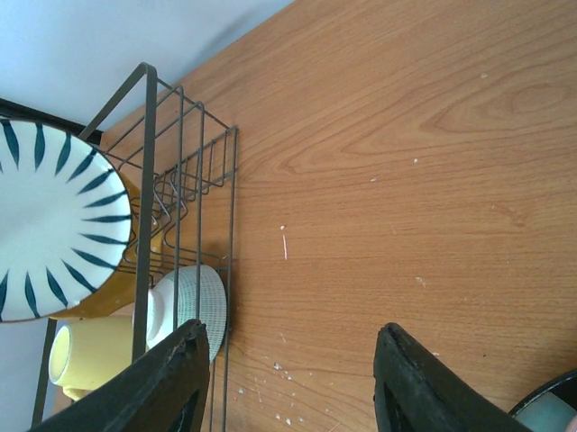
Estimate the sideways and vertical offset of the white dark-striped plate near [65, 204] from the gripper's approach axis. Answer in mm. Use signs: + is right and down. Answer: [-237, 87]
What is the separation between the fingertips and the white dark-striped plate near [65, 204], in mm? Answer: 359
